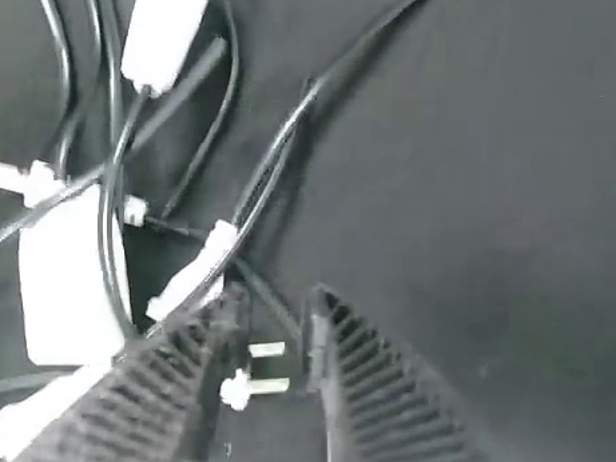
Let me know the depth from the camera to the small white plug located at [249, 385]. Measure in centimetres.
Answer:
20.7 centimetres
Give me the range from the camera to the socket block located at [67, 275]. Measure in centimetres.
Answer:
18.9 centimetres
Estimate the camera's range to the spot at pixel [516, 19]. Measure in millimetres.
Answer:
231 millimetres
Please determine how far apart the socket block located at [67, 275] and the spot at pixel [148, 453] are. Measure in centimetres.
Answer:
11.8 centimetres
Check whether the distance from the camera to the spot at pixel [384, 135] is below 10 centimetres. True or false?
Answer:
False
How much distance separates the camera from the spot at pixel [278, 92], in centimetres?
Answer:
22.3 centimetres
